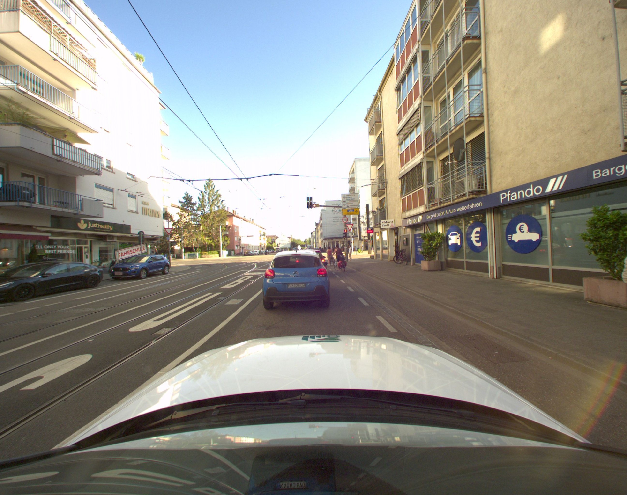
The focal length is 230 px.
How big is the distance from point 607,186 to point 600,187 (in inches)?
4.8

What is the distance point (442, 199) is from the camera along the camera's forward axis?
10.4 metres

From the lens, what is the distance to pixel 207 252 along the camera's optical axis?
59.1 m

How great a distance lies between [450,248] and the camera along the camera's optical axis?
10941 millimetres

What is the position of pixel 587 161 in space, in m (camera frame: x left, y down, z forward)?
(-6.26, -1.94, 5.44)

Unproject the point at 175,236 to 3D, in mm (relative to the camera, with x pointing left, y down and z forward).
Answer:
(36386, -2436, 59848)

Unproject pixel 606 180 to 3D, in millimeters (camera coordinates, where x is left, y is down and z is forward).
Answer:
(-5810, -1297, 4727)

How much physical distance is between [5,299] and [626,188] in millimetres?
18493

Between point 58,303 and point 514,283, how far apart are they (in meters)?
14.6

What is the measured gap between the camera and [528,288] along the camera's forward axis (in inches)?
248

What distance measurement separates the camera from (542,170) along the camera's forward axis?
6.49 meters

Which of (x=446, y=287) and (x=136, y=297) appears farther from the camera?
(x=136, y=297)

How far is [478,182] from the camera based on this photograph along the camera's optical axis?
8.68m

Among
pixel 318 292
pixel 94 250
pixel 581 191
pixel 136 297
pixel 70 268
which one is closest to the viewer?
pixel 318 292

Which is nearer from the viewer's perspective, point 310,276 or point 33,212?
point 310,276

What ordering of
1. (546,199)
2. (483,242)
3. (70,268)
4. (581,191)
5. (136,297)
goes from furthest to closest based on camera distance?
(70,268)
(483,242)
(136,297)
(546,199)
(581,191)

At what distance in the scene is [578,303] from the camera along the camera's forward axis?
476 cm

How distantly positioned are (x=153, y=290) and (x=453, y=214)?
499 inches

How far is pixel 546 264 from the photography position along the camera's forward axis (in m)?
6.59

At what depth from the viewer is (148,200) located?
22.2 meters

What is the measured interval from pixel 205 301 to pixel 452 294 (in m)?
7.03

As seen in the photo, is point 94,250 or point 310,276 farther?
point 94,250

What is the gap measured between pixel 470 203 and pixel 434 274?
309 centimetres
